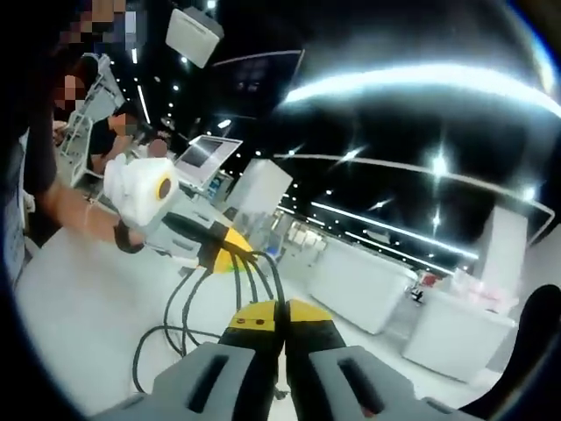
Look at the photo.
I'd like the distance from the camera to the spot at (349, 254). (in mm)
About 696 millimeters
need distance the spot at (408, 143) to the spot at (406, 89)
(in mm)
About 890 millimeters
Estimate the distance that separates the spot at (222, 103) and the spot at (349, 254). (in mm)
About 887 millimeters
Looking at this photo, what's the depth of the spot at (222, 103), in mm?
About 742 millimeters
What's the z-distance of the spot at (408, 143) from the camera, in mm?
About 2208 millimeters
